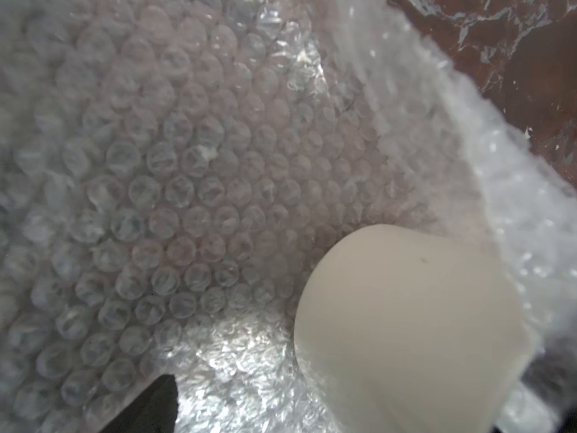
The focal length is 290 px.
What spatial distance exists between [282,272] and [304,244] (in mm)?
15

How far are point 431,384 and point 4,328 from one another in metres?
0.118

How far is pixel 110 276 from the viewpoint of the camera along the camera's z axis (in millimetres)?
93

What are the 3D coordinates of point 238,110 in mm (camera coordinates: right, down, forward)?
(-18, -35, 105)

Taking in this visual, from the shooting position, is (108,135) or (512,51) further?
(512,51)

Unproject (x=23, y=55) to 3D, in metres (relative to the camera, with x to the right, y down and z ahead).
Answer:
(-0.069, -0.039, 0.078)

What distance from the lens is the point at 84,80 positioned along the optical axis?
8.4cm

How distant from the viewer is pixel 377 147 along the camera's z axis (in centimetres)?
13.6

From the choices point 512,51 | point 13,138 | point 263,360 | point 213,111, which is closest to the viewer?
point 13,138

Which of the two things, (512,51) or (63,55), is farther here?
(512,51)

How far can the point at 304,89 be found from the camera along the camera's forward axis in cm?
11.5

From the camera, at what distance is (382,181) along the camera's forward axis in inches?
5.51

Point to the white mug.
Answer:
[409, 326]

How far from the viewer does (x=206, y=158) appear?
0.334 ft

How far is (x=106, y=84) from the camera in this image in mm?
87

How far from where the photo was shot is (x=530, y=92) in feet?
0.623

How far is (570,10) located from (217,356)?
30.8 cm
